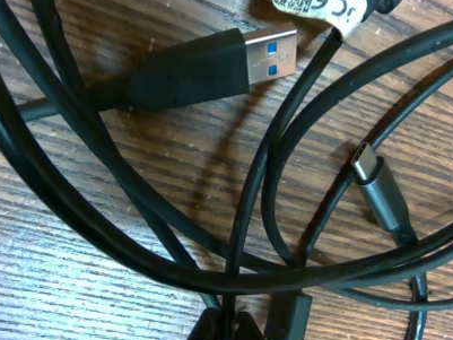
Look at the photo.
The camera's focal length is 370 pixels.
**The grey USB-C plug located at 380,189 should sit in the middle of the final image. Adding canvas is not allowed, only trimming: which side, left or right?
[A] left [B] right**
A

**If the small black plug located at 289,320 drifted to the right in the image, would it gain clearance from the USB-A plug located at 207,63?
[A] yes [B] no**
A

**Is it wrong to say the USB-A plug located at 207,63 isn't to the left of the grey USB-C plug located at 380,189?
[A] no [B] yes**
B

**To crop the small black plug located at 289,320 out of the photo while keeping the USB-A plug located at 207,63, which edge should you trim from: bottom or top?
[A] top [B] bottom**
B

